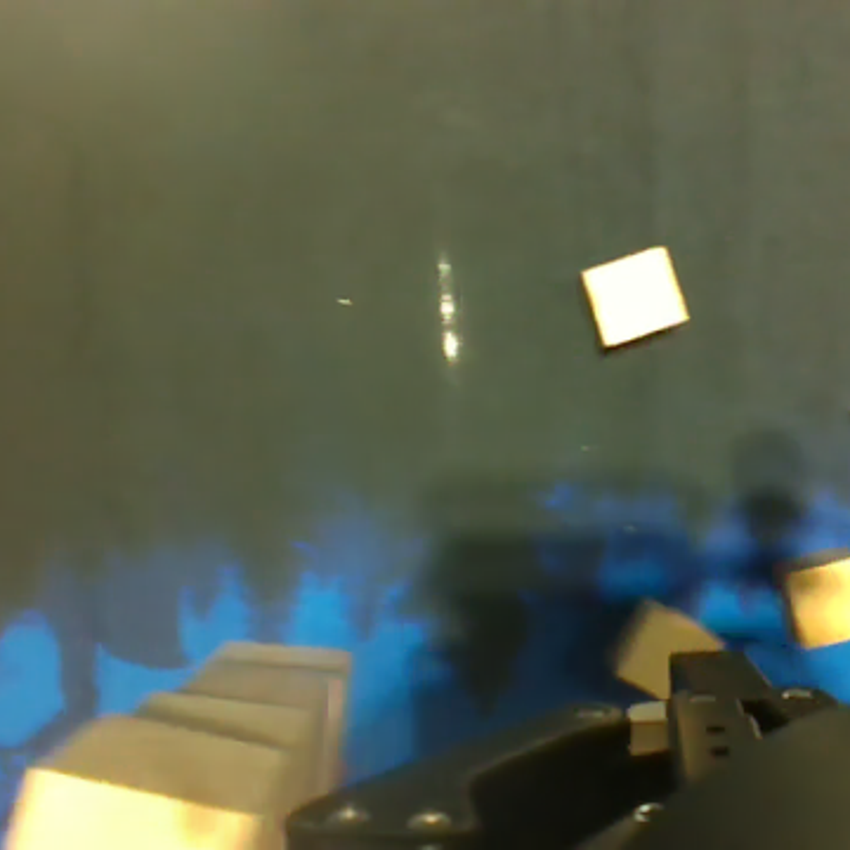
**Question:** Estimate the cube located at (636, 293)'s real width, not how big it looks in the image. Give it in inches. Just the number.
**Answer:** 1.3

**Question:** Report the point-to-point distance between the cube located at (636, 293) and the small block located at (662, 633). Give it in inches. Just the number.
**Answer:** 5.1

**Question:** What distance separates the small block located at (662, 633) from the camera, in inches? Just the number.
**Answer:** 15.9

